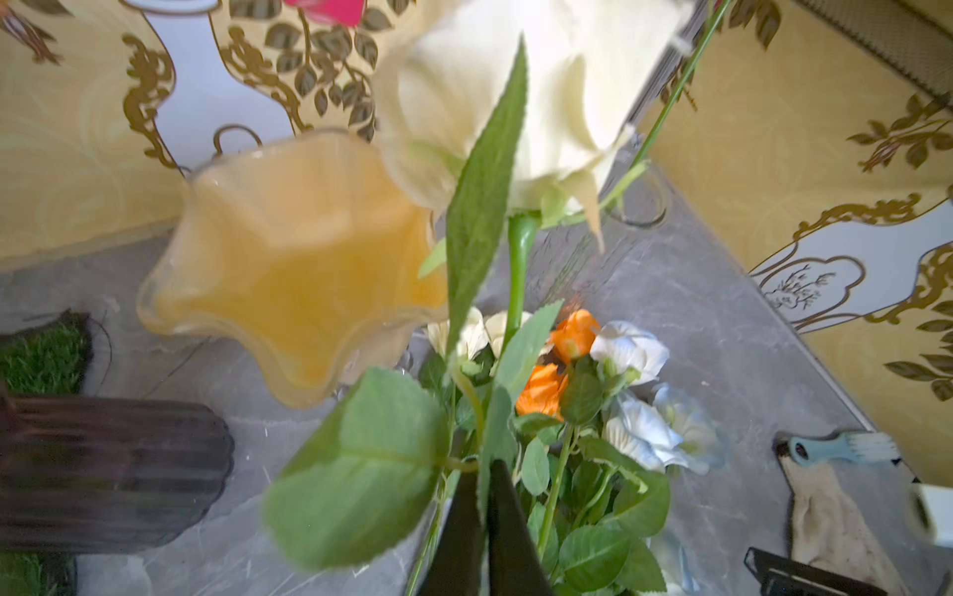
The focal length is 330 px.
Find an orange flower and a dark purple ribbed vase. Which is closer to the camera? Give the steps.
Orange flower: at (574, 336), depth ≈ 36.7 cm
Dark purple ribbed vase: at (114, 470), depth ≈ 26.7 cm
Depths: 26.7 < 36.7
Closer to the camera: dark purple ribbed vase
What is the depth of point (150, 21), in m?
0.273
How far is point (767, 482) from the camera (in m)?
0.383
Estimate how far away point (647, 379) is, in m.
0.314
